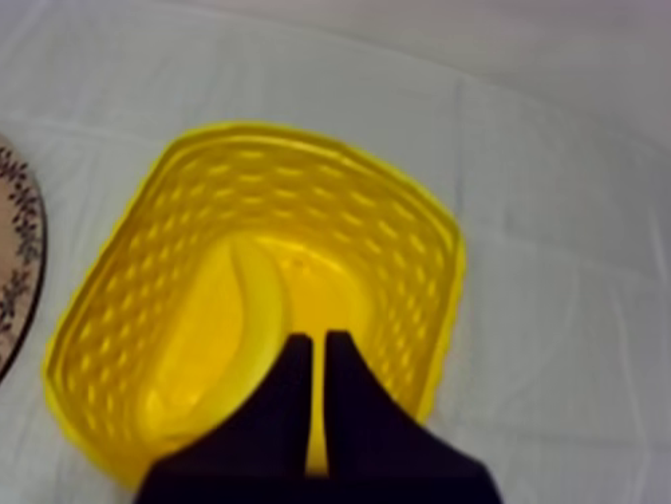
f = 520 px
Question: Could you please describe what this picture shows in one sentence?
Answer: A dark gripper reaches toward a yellow basket holding a banana on a pale cloth, with part of a round, patterned, plate-like item at the left edge.

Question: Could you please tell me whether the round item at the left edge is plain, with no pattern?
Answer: No, it has a dark leafy pattern.

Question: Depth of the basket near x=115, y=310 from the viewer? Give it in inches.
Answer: 10.4 in

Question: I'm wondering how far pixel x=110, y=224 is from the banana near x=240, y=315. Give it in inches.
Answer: 4.8 in

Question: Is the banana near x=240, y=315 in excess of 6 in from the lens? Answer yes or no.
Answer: yes

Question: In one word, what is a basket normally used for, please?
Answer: Storage

